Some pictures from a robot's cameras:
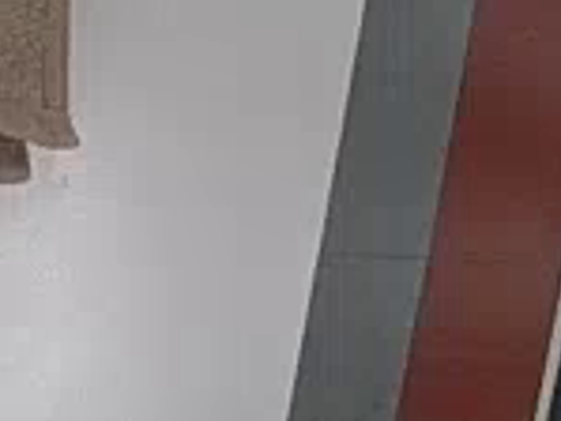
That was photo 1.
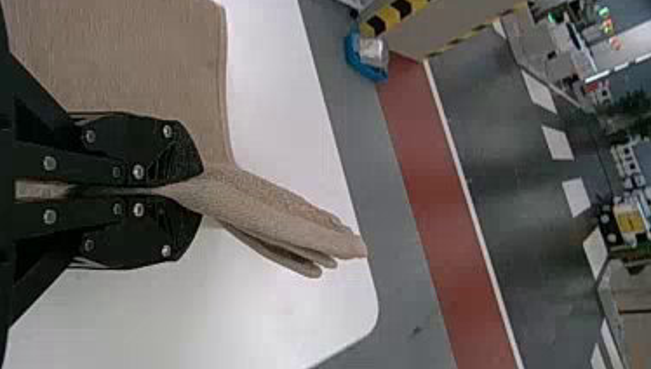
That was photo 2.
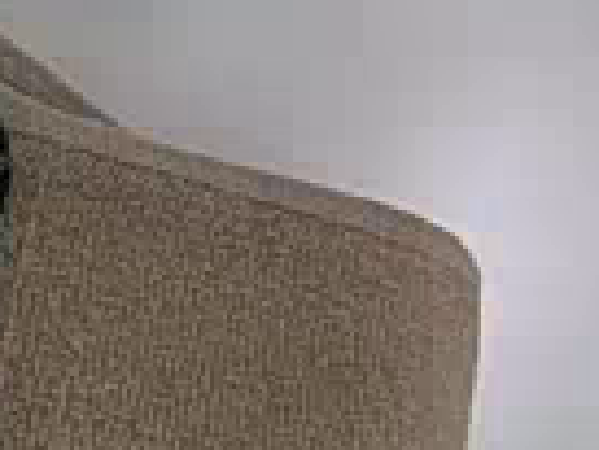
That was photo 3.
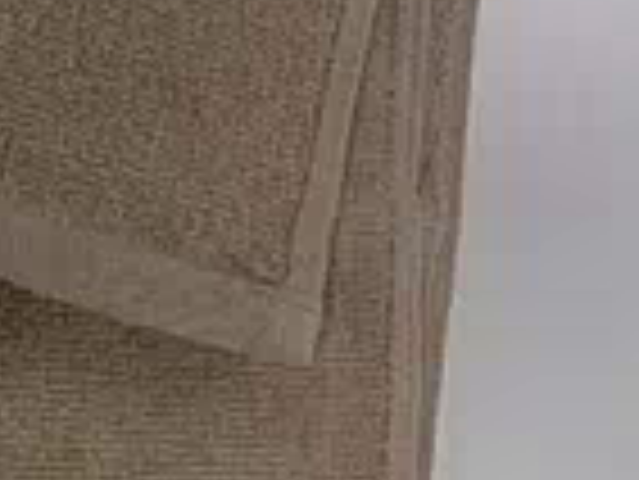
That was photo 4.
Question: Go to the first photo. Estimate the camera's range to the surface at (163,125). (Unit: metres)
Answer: 0.33 m

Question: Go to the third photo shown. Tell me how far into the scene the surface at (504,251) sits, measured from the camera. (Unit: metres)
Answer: 0.33 m

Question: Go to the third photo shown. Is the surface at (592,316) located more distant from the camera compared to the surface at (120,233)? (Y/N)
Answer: Y

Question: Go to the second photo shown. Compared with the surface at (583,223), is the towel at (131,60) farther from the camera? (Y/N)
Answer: N

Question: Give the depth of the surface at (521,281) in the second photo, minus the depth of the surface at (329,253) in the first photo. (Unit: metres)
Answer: 1.39 m

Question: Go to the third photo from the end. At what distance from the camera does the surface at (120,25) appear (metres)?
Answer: 0.34 m

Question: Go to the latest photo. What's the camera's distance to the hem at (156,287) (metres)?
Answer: 0.22 m

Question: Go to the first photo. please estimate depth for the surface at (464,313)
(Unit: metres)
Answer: 2.38 m

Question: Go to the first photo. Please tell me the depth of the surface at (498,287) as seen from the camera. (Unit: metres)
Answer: 2.52 m

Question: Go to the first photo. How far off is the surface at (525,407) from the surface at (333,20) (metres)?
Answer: 2.61 m

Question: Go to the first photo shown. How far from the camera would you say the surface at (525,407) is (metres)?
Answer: 2.81 m

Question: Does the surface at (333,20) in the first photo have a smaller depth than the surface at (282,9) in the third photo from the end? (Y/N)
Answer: Y

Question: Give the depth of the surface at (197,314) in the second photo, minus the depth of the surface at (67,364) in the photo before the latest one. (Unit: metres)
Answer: 0.12 m

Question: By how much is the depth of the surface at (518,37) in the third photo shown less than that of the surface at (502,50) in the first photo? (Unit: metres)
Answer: 1.92 m

